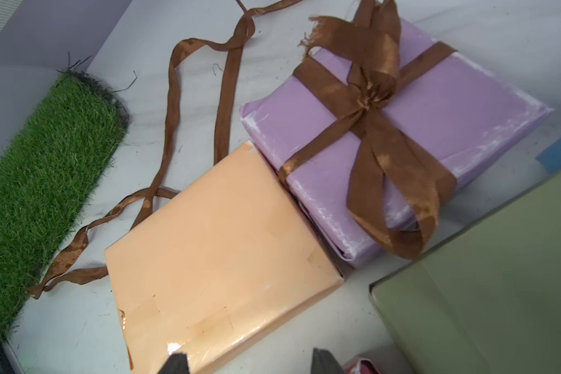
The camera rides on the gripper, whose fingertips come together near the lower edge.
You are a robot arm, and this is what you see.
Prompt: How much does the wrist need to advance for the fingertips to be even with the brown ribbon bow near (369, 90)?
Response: ~135mm

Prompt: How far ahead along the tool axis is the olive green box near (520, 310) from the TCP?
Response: ~42mm

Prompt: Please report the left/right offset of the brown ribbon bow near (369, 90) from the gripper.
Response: right 80mm

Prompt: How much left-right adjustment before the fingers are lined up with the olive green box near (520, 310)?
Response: right 137mm

